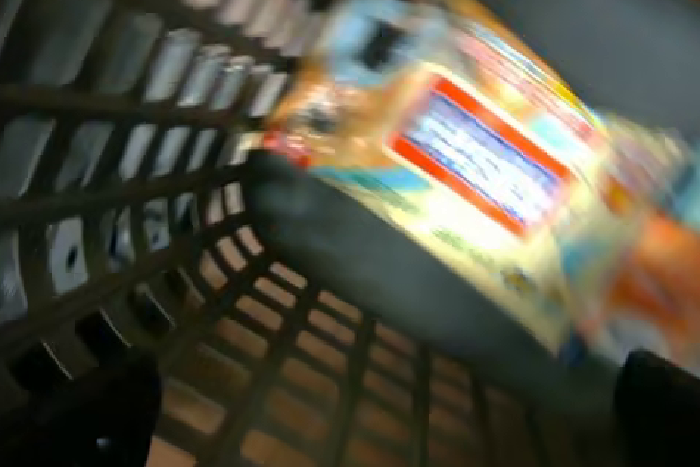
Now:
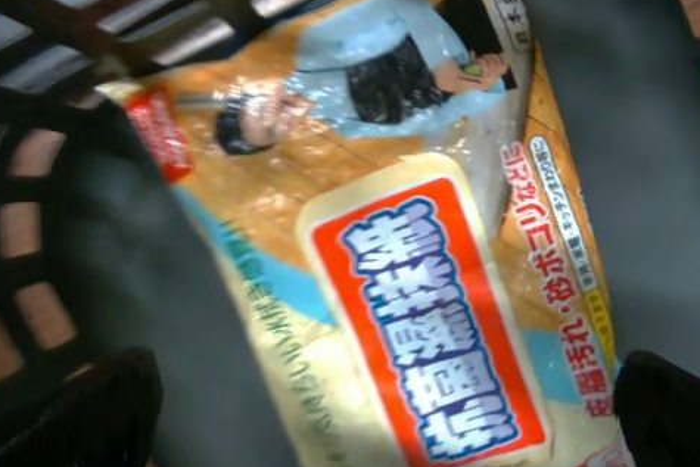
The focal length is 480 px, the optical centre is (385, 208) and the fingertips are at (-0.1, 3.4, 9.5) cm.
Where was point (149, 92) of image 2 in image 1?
[269, 131]
